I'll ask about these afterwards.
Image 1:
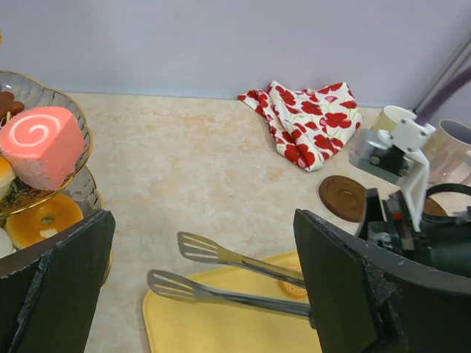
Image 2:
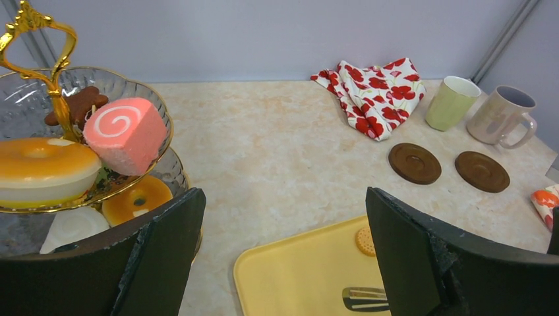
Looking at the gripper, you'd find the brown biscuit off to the left in this shot.
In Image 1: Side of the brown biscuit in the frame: left.
